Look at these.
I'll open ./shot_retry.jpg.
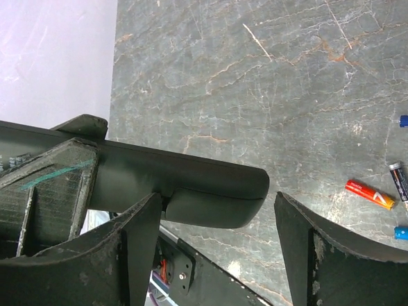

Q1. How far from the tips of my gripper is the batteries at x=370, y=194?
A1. 171 millimeters.

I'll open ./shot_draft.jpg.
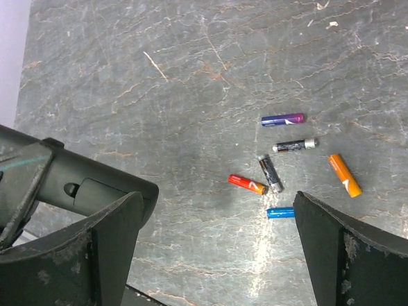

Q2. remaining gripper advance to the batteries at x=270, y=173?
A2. 93 millimeters.

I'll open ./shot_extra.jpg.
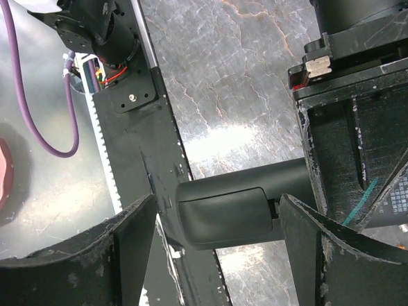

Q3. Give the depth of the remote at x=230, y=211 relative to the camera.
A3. 161 millimeters.

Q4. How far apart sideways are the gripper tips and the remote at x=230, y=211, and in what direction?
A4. 8 millimeters to the right.

